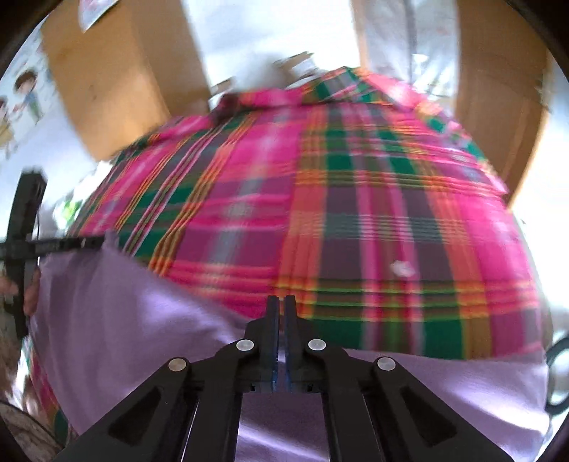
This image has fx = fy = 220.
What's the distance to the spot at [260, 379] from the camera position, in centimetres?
6.7 centimetres
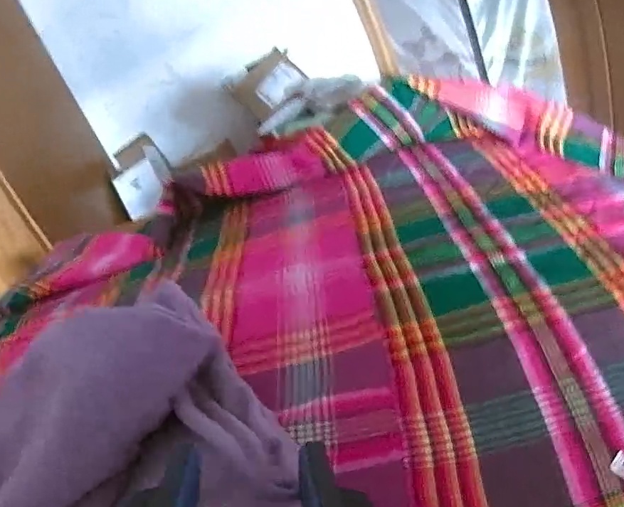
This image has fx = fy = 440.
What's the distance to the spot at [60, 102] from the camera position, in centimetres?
124.6 centimetres
